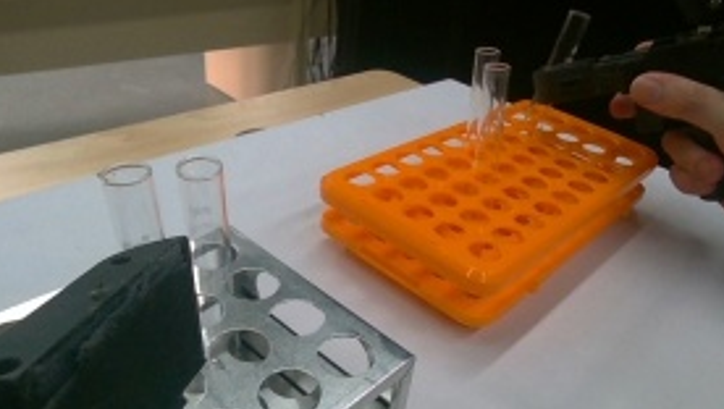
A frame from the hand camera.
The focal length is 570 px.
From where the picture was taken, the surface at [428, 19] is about 1.45 m away.
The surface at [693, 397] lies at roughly 0.27 m from the camera.
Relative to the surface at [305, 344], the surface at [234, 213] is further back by 0.20 m.
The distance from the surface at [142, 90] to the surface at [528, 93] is 1.55 m.
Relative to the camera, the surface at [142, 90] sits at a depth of 2.26 m.
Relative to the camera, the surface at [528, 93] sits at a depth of 1.28 m.
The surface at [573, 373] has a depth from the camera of 0.28 m.
